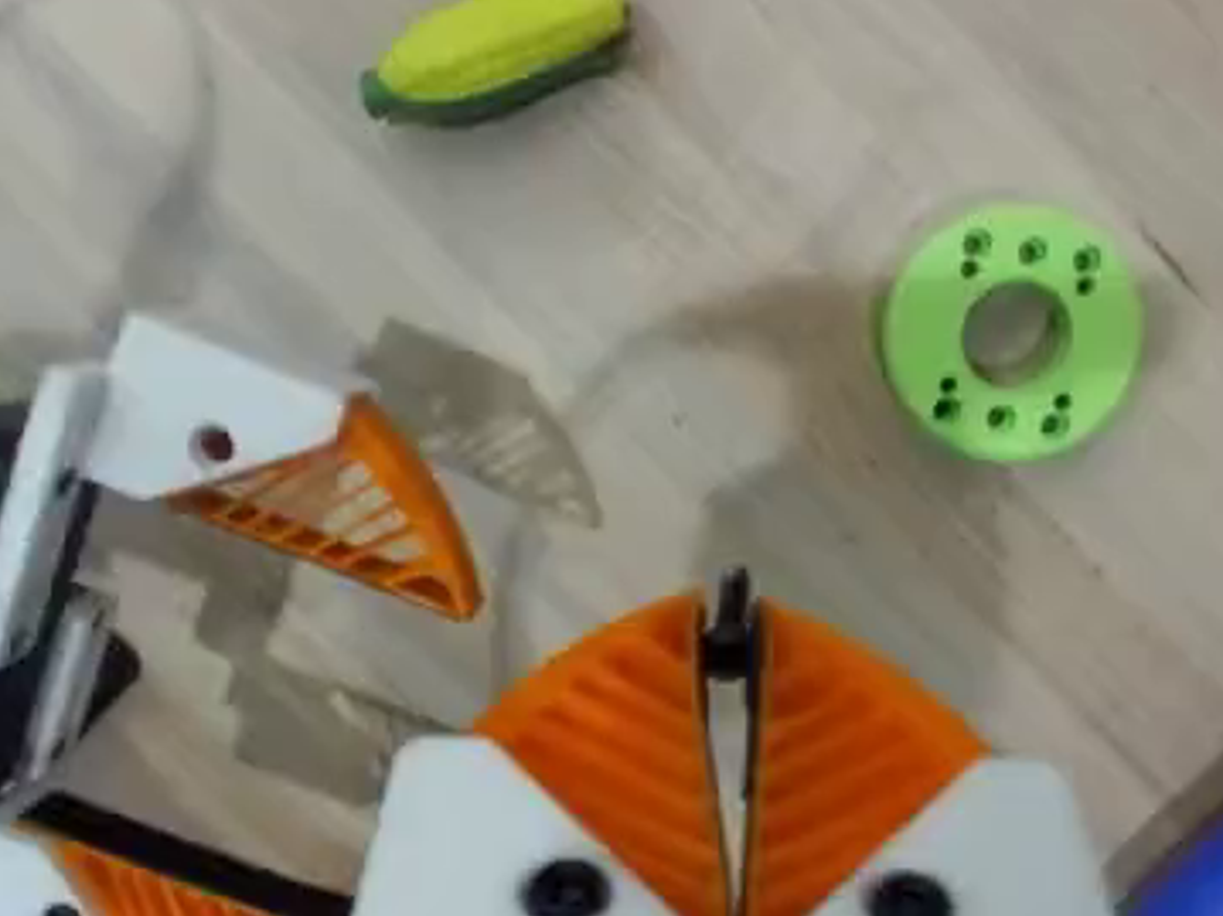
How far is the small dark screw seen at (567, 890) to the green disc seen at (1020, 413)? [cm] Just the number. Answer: 33
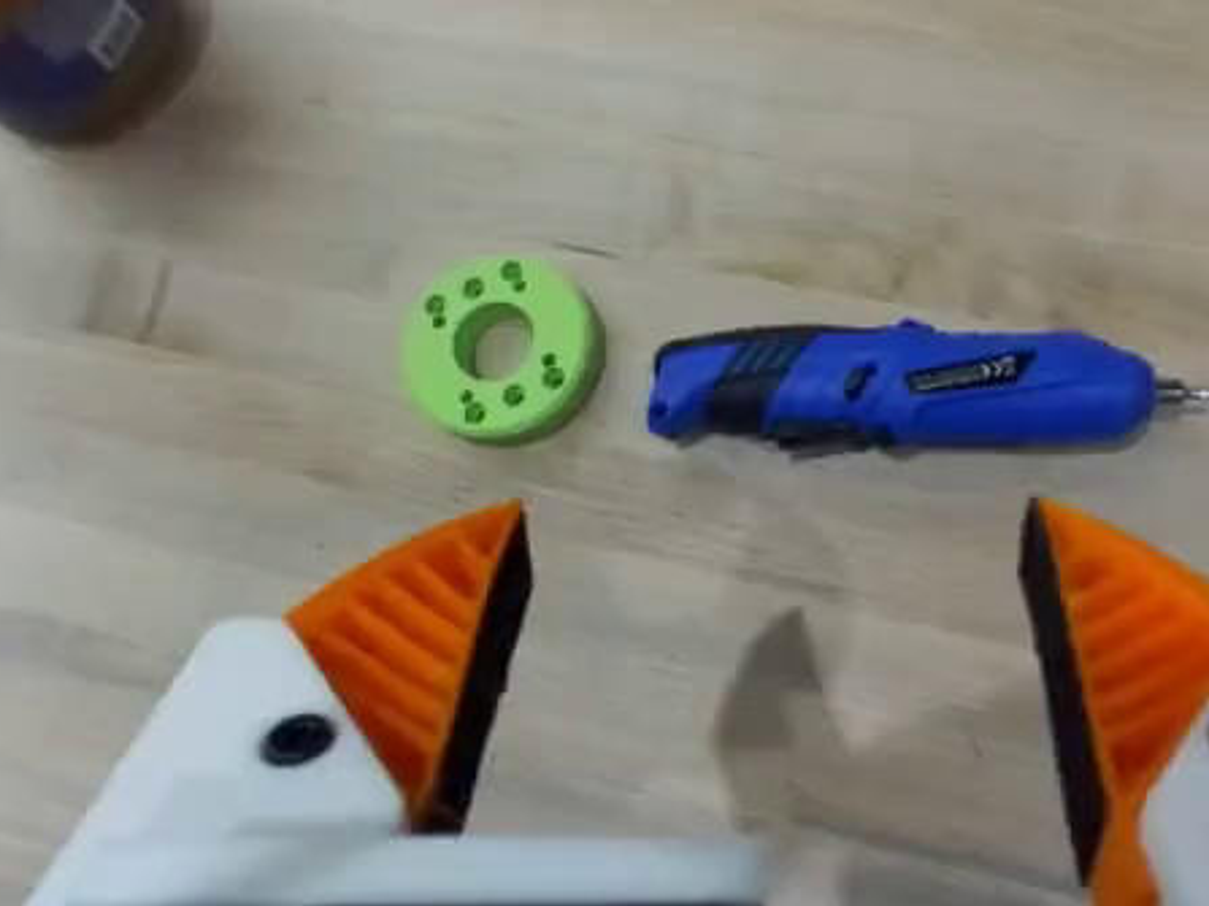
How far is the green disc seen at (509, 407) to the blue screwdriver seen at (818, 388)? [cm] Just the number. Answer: 14
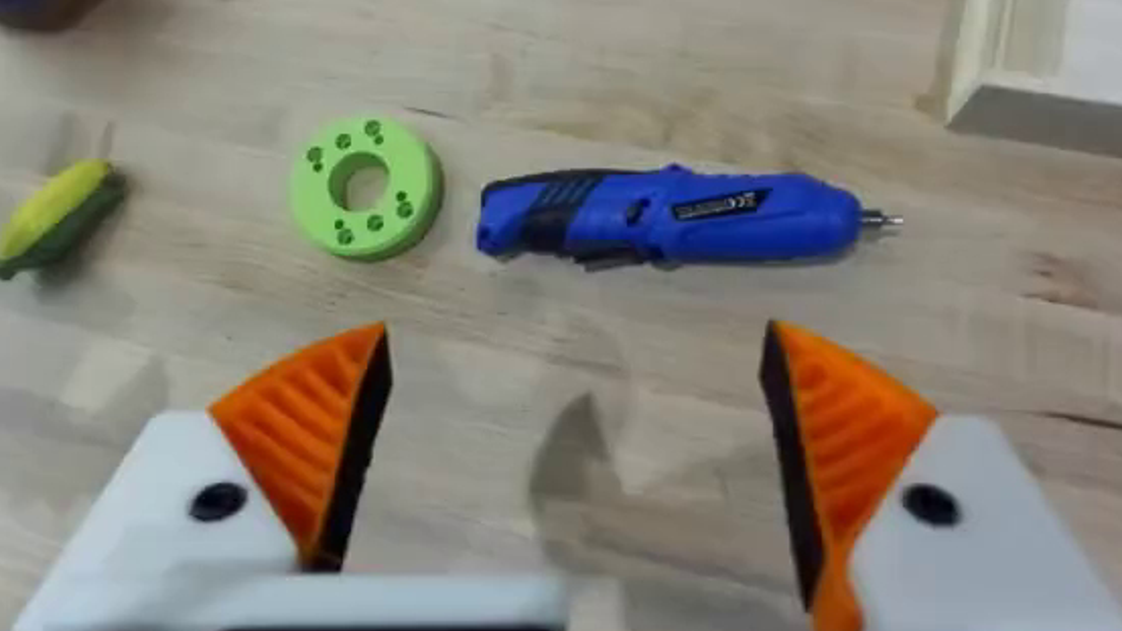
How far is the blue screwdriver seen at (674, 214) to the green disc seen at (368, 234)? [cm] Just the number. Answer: 18
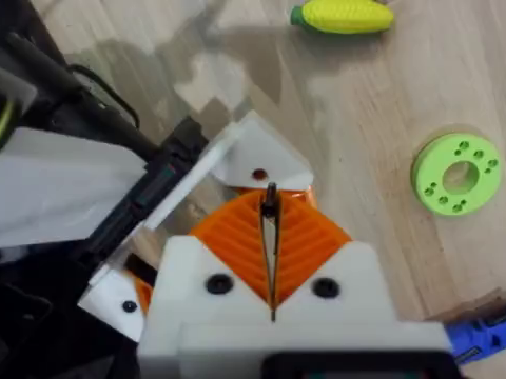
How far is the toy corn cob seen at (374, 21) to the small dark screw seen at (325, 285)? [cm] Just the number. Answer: 29
